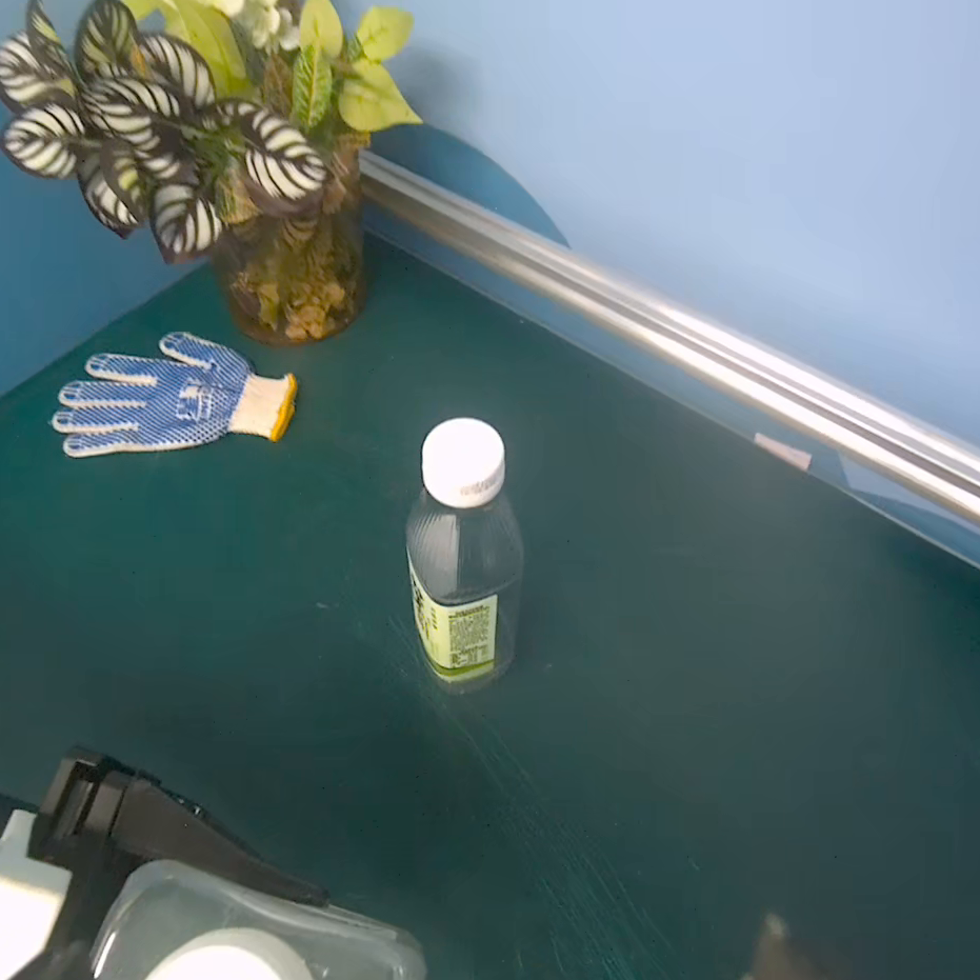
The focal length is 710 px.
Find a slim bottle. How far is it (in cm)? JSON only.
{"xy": [466, 558], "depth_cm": 37.6}
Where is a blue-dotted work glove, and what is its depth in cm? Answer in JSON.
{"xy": [158, 404], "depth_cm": 66.0}
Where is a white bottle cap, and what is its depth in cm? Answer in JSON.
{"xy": [460, 448], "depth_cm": 34.6}
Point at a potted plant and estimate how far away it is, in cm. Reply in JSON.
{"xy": [207, 128], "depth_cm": 48.0}
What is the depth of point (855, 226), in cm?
47.0
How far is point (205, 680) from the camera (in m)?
0.515
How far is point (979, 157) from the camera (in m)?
0.397
